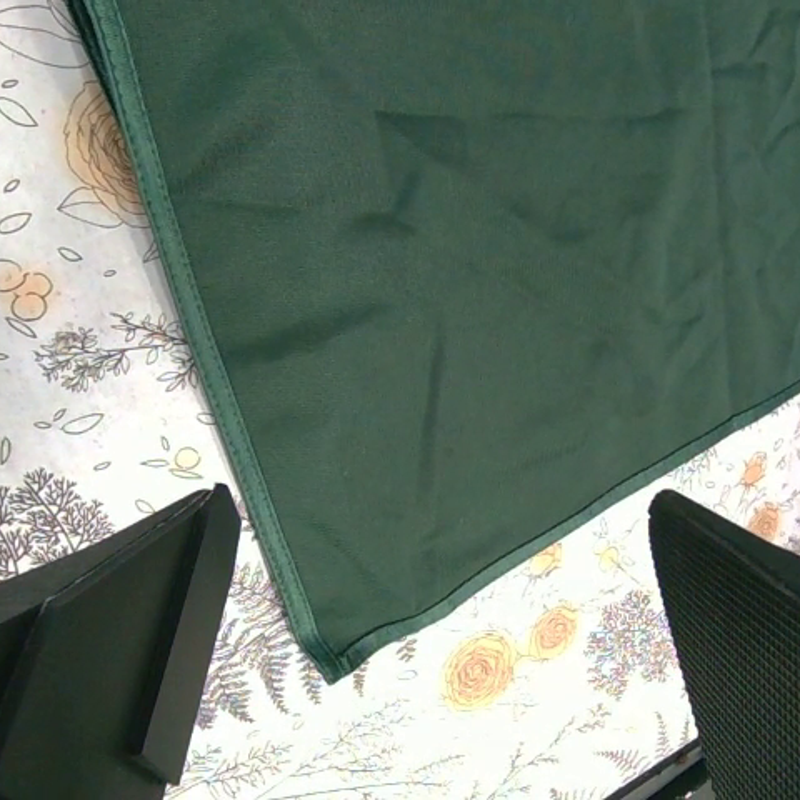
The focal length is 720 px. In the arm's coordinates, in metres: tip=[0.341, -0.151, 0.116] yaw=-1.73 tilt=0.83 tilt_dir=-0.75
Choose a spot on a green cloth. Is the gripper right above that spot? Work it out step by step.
Green cloth: at (545, 220)
Spot straight below the gripper: (278, 409)
Gap right in the image ≈ 0.107 m
Gap up in the image ≈ 0.062 m
Image right, in the arm's axes = (cos(yaw), sin(yaw)) = (cos(-1.73), sin(-1.73)) = (-0.159, -0.987)
Image up, in the arm's axes = (-sin(yaw), cos(yaw)) = (0.987, -0.159)
Move = gap right × image right + gap up × image up = 0.107 × (-0.159, -0.987) + 0.062 × (0.987, -0.159) = (0.044, -0.115) m
New position = tip + move = (0.341, -0.151) + (0.044, -0.115) = (0.385, -0.266) m
Length of the move = √(0.044² + (-0.115)²) = 0.123 m
Lined up (within 0.02 m)? 0.123 ≥ 0.02, so no
